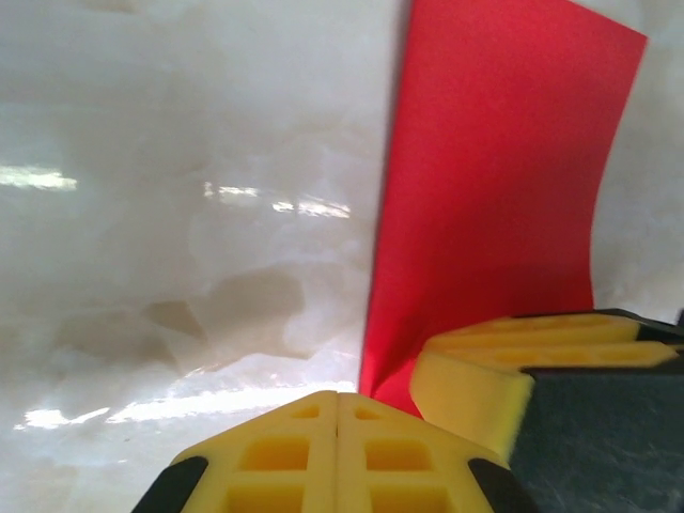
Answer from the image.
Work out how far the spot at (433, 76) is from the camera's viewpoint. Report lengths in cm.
11.7 cm
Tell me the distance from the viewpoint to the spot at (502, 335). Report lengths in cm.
11.8 cm
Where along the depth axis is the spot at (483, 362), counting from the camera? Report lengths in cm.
9.6 cm
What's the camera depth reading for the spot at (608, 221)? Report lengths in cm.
16.4 cm
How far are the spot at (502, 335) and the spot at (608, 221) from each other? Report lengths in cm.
8.4 cm
